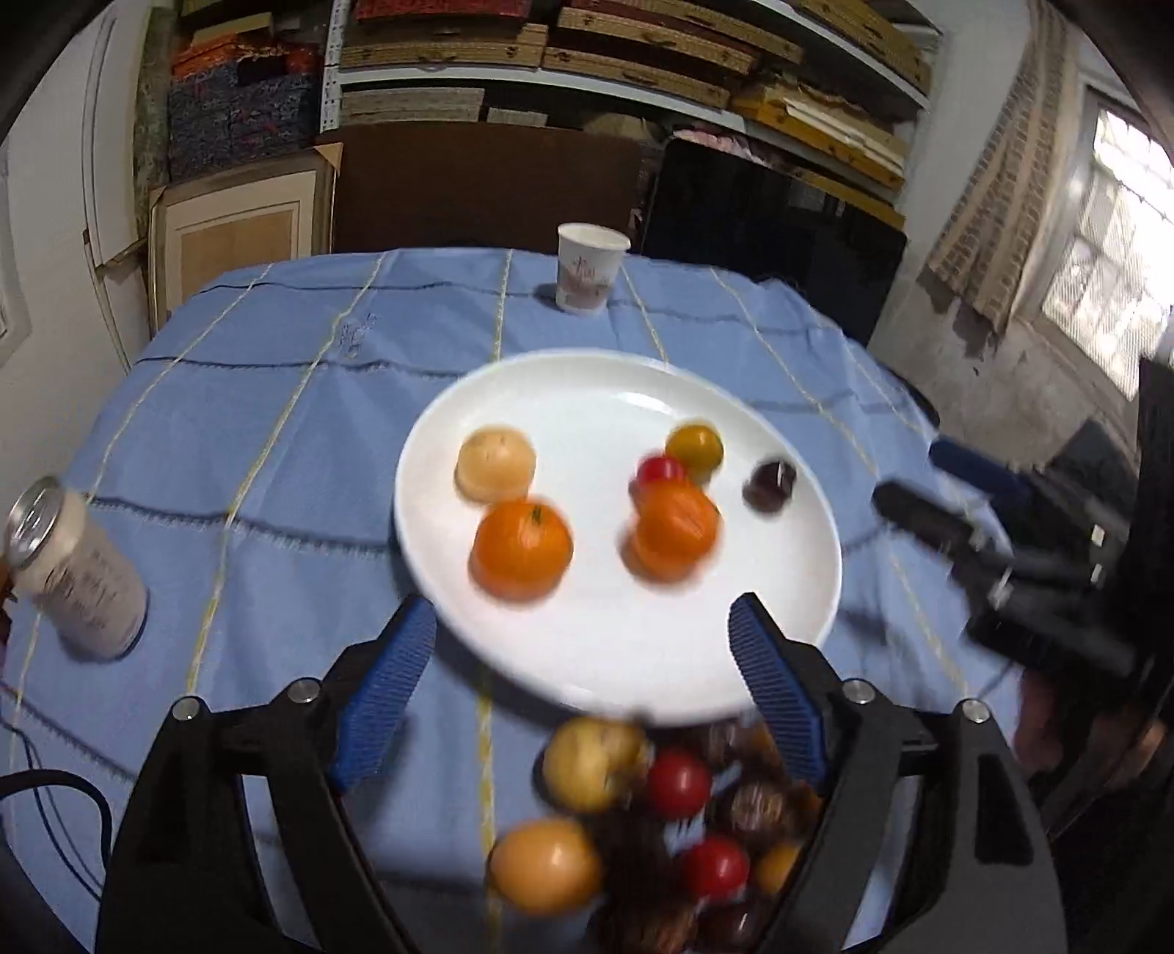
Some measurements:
<question>Is the ribbed orange mandarin too wide to fit in the gripper, which opens to 1.8 cm?</question>
<answer>Yes.</answer>
<question>To move the ribbed orange mandarin at (x=522, y=549) onto the spot where the pale peach-coloured round fruit at (x=496, y=464) is, which way and how far in camera left/right, up/down and forward/back?</question>
<answer>1.9 cm left; 3.8 cm up; 4.0 cm forward.</answer>
<question>Considering only the vertical axis of the image, is the pale peach-coloured round fruit at (x=496, y=464) down or up from the round white ceramic plate at (x=610, y=661)?</question>
<answer>Up.</answer>
